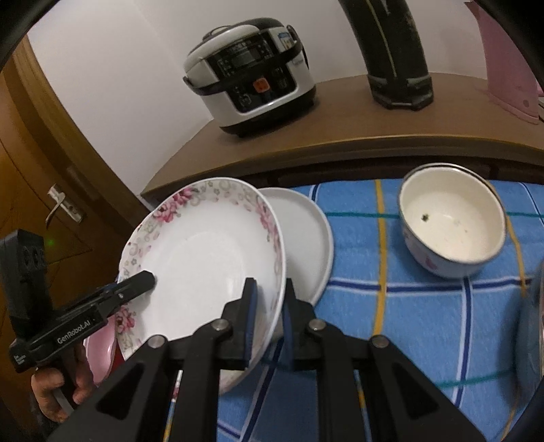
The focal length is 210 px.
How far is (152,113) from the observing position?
471mm

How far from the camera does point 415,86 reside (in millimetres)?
175

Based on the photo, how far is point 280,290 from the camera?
9.9cm

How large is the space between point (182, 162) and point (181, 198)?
31.9cm

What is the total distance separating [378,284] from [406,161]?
0.534 feet

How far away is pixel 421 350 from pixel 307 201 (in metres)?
0.187

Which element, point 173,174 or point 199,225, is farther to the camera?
point 173,174

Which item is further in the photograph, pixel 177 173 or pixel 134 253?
pixel 177 173

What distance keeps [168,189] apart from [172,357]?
0.414 m

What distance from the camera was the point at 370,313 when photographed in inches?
5.40

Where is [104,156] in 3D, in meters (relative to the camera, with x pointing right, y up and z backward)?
(-0.388, 0.183, -0.366)

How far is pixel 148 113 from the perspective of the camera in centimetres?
46.0

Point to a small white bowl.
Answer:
(452,231)

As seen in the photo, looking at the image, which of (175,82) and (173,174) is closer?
(173,174)

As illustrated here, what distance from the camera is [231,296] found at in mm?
137

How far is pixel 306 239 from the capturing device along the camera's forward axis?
20.7cm

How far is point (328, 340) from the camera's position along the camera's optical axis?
6.8 cm

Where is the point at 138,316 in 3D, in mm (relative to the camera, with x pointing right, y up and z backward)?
(-117, -77, -154)

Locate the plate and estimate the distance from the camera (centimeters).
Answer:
(207, 258), 16.5 centimeters
